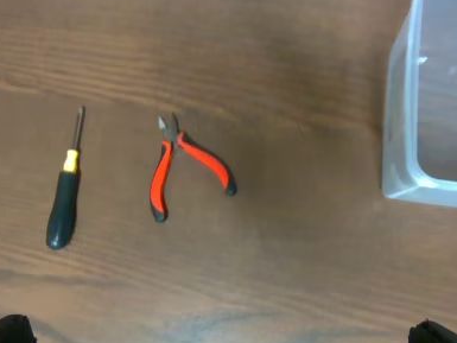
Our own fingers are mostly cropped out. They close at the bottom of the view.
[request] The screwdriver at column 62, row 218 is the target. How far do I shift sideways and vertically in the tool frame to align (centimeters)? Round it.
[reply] left by 15 cm, down by 11 cm
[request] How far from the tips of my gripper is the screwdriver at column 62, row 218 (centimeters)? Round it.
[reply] ~32 cm
